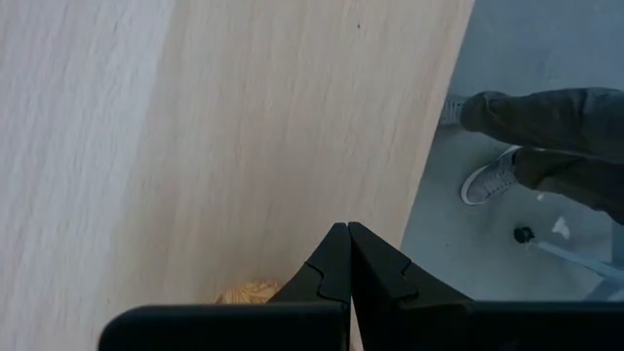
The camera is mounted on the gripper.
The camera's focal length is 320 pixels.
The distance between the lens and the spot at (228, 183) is 11.7cm.
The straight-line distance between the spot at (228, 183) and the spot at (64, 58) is 6.9cm.
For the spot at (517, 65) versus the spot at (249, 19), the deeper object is the spot at (517, 65).
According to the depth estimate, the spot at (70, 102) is 10.7cm from the camera.
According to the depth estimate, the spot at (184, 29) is 11.0cm from the camera.
